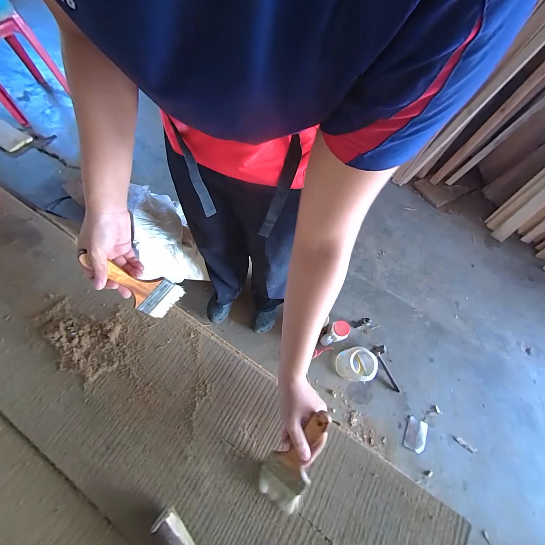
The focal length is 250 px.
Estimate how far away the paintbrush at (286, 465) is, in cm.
39.9
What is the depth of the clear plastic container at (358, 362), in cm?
101.9
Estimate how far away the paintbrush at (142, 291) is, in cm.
43.0
